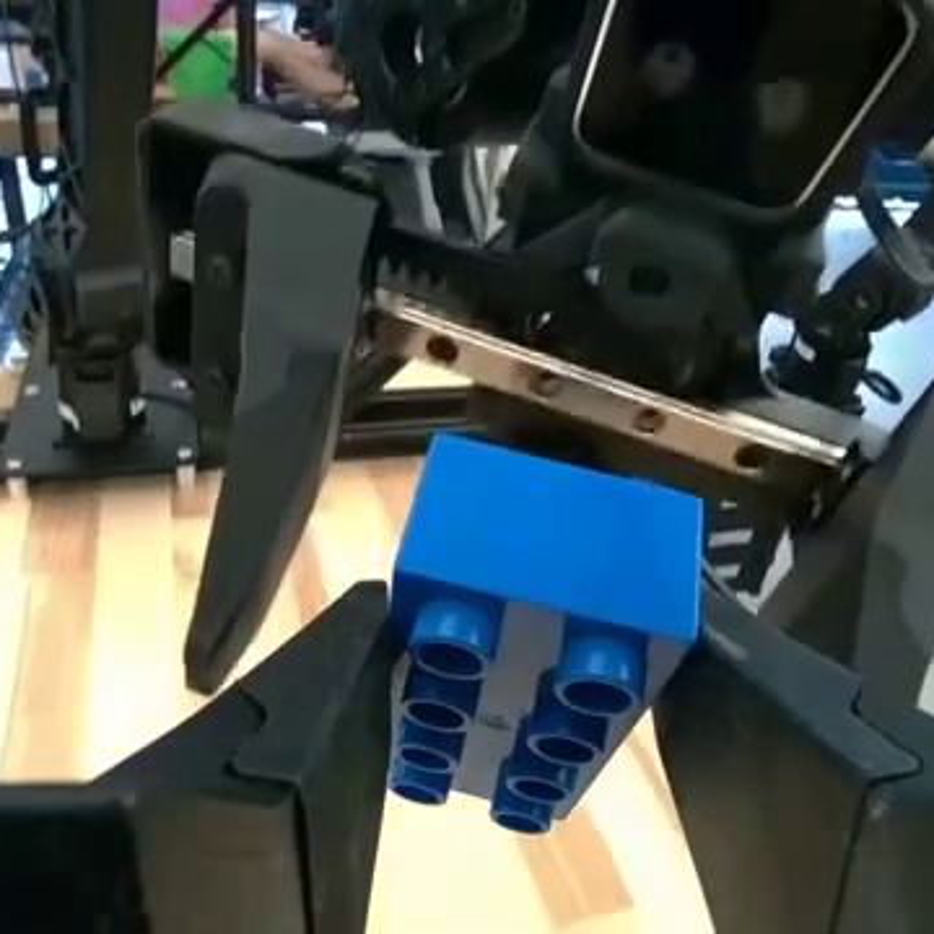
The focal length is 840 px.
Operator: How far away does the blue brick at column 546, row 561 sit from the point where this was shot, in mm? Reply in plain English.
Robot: The camera sees the blue brick at column 546, row 561 at a depth of 89mm.
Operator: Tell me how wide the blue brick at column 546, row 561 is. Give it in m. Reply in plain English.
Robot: Measured across, the blue brick at column 546, row 561 comes to 0.030m.
